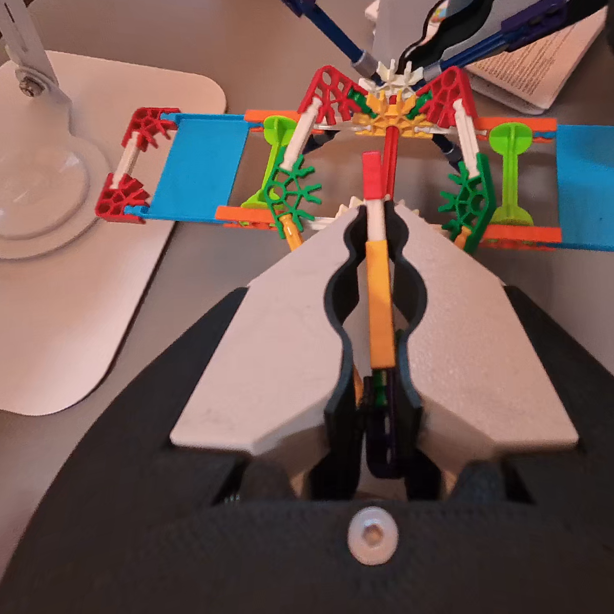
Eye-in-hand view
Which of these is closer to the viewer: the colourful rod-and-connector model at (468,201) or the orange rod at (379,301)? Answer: the orange rod
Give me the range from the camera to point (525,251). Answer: around 9 inches
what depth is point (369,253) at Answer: around 5 inches
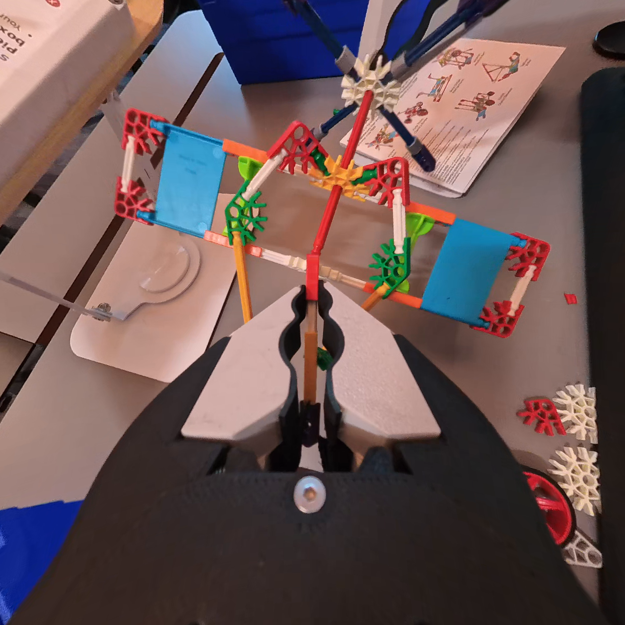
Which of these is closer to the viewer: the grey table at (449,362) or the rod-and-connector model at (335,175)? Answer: the rod-and-connector model
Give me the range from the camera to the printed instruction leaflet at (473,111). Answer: around 11 inches
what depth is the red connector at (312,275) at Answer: around 5 inches
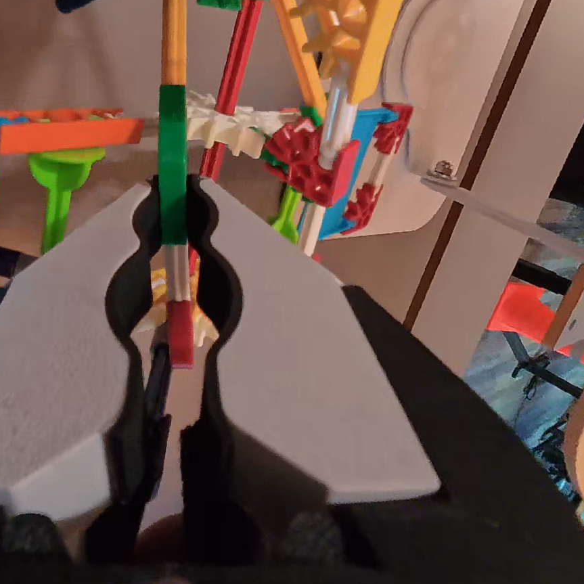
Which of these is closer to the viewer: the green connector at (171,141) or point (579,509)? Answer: the green connector at (171,141)
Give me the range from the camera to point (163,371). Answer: around 6 inches
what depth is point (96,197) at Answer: around 8 inches
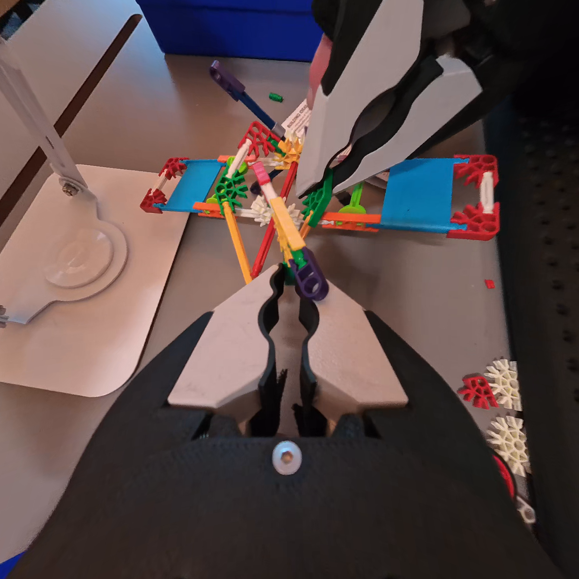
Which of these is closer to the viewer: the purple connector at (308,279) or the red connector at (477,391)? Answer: the purple connector
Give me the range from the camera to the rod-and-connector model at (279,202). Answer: around 5 inches
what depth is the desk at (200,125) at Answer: around 12 inches
